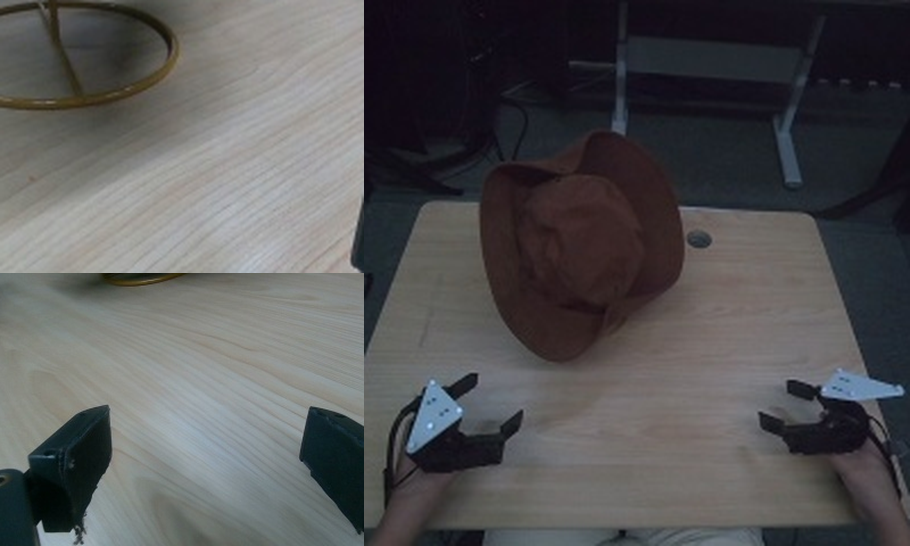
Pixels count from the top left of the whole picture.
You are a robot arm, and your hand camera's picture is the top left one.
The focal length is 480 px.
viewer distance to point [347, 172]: 0.223 meters
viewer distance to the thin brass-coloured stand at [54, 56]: 0.297 meters
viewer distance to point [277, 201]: 0.202 meters
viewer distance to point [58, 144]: 0.221 meters
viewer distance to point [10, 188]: 0.191 meters
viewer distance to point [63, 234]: 0.173 meters
